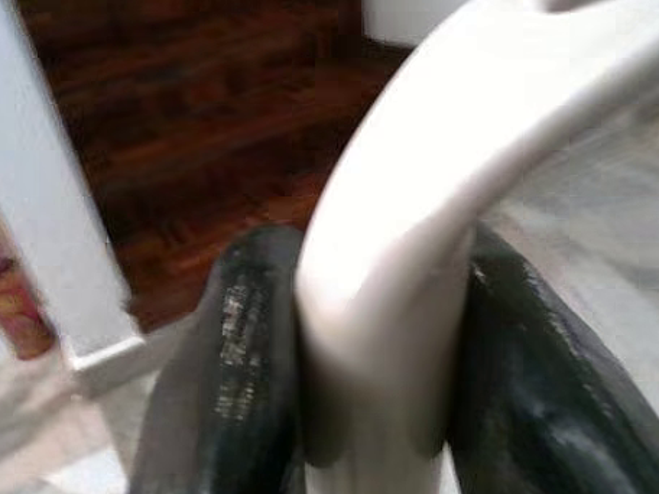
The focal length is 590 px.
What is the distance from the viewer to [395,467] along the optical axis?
76 mm

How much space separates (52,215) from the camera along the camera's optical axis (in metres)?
0.99

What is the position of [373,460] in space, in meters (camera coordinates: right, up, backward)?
(0.006, -0.027, -0.074)

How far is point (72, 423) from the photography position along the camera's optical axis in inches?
44.21

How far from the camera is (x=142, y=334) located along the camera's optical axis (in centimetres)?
116.8

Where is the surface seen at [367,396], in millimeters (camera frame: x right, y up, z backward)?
(4, -17, -68)

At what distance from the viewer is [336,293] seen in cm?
6.4

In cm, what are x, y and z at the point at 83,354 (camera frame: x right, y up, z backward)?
(-49.4, -21.6, -114.2)

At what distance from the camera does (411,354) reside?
65 millimetres

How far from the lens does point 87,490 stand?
3.230 ft

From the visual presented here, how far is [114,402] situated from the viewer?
3.792 feet

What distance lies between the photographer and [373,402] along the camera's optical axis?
0.07m

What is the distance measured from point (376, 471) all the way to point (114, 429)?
3.764 feet
